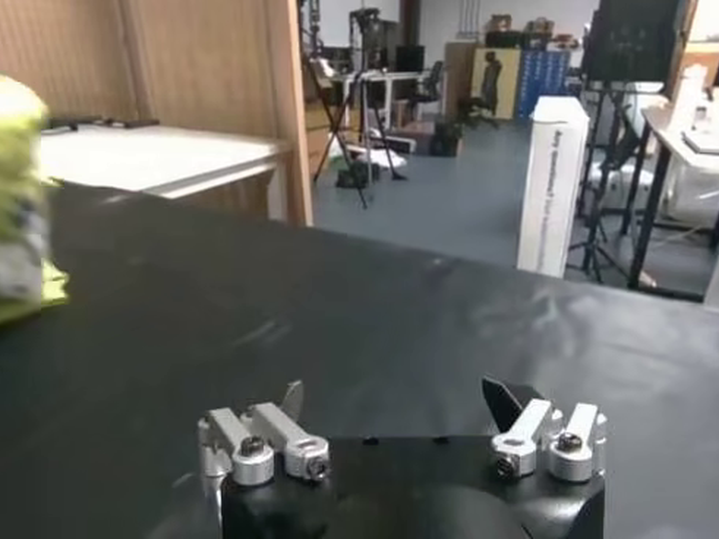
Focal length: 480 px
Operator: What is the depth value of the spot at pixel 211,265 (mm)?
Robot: ~550 millimetres
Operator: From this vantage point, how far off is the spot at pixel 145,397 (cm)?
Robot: ~34.5 centimetres
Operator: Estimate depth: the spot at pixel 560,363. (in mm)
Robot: ~379 millimetres
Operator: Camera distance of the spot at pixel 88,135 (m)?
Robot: ~1.386 metres
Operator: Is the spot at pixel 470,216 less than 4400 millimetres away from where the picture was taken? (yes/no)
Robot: yes
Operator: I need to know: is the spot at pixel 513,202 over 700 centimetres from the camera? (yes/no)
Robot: no
